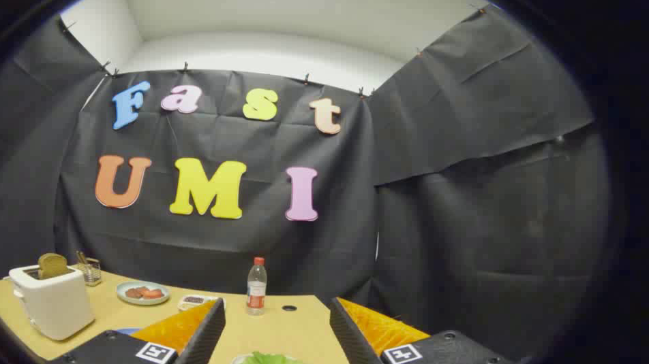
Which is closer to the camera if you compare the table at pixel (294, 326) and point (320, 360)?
Point (320, 360) is in front.
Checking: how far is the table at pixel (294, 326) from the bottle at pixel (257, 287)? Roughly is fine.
184 millimeters or so.
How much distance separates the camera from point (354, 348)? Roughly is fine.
About 82 millimeters from the camera.
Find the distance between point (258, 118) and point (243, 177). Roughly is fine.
~399 millimeters
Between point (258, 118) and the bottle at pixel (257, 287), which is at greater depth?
Point (258, 118) is the farther one.
